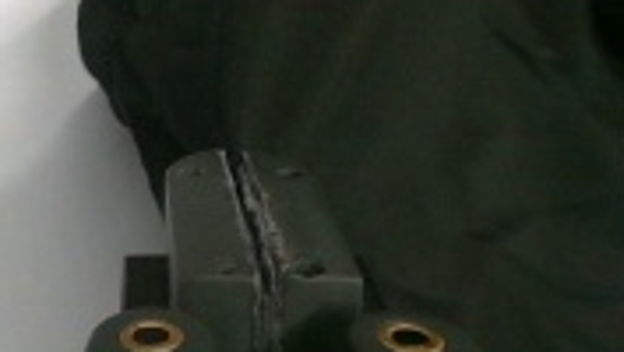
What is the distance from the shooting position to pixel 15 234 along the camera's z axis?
18.5cm

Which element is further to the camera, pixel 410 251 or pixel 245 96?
pixel 410 251

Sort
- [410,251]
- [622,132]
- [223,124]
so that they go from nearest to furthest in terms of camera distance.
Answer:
[223,124]
[410,251]
[622,132]

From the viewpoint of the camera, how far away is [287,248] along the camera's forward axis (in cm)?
8.8

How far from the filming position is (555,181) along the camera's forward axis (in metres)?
0.250

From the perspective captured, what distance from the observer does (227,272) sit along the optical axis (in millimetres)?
83

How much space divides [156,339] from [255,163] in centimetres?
4.9

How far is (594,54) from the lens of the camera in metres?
0.288

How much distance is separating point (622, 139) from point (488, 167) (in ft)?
0.197

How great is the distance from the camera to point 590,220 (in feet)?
0.817

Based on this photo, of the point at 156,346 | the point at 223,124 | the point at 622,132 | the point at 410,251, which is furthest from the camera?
the point at 622,132

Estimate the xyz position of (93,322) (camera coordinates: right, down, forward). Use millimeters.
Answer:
(-54, 36, 183)

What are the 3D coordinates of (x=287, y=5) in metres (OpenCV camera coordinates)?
(-0.006, -0.037, 0.166)

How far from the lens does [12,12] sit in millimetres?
215

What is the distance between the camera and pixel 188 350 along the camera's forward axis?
7.0cm

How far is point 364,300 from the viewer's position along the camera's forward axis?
86mm

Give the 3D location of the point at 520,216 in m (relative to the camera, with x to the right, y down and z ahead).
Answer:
(0.059, 0.012, 0.240)

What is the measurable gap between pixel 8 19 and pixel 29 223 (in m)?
0.066

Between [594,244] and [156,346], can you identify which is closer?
[156,346]

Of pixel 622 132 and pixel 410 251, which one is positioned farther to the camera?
pixel 622 132

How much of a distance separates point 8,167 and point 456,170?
0.423ft
